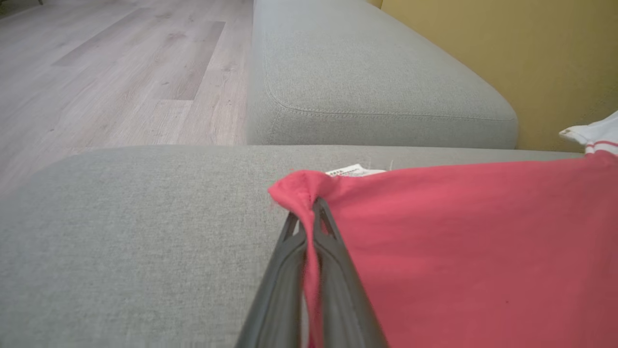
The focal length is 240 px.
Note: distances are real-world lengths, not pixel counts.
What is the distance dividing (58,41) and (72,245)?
74.72 inches

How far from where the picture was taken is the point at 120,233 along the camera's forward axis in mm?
162

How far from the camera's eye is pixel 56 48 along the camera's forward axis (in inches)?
47.46

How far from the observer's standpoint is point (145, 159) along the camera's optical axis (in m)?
0.23

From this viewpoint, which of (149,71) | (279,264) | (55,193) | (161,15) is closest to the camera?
(279,264)

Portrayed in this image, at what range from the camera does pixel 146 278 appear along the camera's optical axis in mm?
141

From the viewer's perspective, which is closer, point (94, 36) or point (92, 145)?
point (92, 145)

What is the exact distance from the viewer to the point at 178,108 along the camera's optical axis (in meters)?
0.93

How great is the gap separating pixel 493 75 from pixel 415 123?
0.38m

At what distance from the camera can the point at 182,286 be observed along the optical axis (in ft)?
0.46

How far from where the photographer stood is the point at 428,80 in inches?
18.03

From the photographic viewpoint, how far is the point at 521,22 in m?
0.51

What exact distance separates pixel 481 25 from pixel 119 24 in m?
2.09

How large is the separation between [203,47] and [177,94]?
606 mm

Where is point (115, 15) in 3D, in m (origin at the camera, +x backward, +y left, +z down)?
(-1.671, 1.421, -1.245)

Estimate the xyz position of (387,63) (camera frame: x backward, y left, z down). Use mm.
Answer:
(-475, -165, -243)

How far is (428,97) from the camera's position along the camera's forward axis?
1.409 ft

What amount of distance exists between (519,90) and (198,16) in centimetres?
221.2

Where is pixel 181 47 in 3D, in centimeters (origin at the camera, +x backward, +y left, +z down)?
(-136.7, 74.0, -79.9)

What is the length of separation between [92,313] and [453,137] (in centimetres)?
52.6

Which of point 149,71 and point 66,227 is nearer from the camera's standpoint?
point 66,227

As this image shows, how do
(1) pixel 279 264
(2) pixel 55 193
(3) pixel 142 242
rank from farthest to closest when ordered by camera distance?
(2) pixel 55 193, (3) pixel 142 242, (1) pixel 279 264

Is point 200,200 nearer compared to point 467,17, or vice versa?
point 200,200
